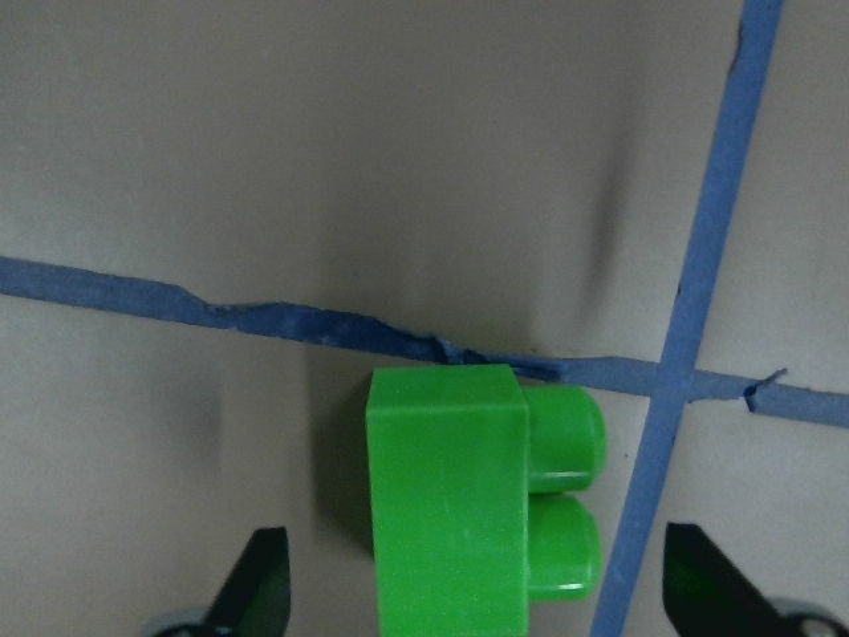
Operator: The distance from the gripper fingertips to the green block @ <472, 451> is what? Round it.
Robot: My estimate: 4 cm.
